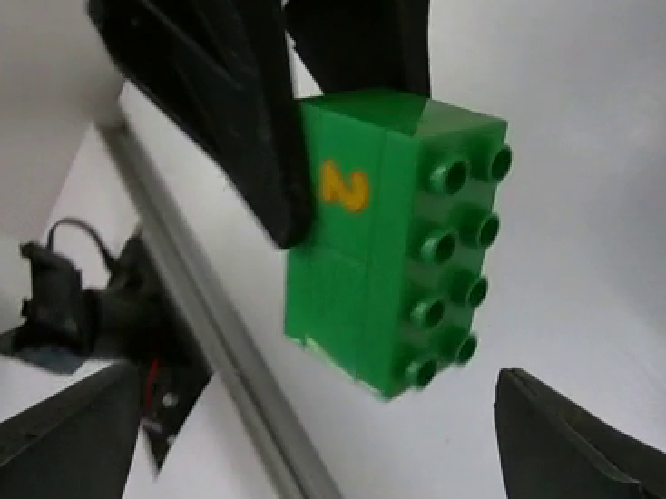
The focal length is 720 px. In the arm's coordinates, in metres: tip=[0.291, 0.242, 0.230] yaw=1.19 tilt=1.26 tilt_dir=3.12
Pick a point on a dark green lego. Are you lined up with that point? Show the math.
Dark green lego: at (385, 280)
Going straight down, the gripper lands at: (393, 388)
Offset right in the picture ~ 0.007 m
Offset up in the picture ~ 0.022 m
Picture right, in the arm's axes = (cos(yaw), sin(yaw)) = (cos(1.19), sin(1.19)) = (0.372, 0.928)
Picture up, in the arm's axes = (-sin(yaw), cos(yaw)) = (-0.928, 0.372)
Move = offset right * picture right + offset up * picture up = 0.007 * (0.372, 0.928) + 0.022 * (-0.928, 0.372) = (-0.018, 0.015) m
Target = tip + move = (0.291, 0.242) + (-0.018, 0.015) = (0.273, 0.257) m
Length of the move = sqrt((-0.018)**2 + 0.015**2) = 0.023 m
Lined up (within 0.02 m)? 0.023 >= 0.02, so no
